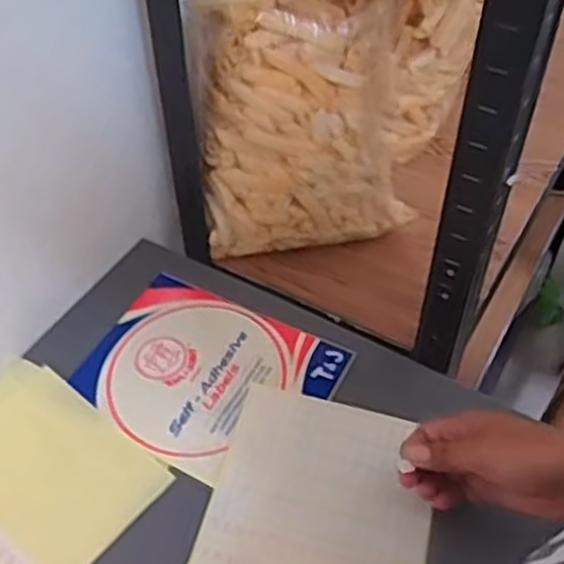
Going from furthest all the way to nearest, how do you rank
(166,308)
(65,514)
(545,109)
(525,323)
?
(525,323), (545,109), (166,308), (65,514)

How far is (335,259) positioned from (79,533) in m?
0.349

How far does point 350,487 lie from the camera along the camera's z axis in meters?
0.582

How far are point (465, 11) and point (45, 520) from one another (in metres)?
0.586

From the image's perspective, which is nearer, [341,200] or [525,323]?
[341,200]

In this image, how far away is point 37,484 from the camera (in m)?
0.581

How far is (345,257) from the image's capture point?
2.484 feet

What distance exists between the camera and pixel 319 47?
0.598 m

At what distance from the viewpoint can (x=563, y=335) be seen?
1.604m

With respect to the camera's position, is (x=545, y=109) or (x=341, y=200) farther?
(x=545, y=109)

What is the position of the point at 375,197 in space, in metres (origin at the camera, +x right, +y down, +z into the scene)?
(0.090, -0.081, 0.736)

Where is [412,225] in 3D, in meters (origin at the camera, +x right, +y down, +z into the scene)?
(0.137, -0.060, 0.800)

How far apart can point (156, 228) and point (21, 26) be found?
0.224 m

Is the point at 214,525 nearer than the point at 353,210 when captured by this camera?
Yes

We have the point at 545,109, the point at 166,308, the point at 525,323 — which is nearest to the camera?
the point at 166,308

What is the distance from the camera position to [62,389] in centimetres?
63.7

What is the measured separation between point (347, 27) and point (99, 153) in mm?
258

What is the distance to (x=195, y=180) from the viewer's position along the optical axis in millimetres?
708

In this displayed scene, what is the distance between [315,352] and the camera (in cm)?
65.7

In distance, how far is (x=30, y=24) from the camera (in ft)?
2.020

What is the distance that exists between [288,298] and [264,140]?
0.515 ft

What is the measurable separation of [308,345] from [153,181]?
222 millimetres

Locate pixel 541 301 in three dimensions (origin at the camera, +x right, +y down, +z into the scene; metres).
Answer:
(0.541, 0.040, 1.609)
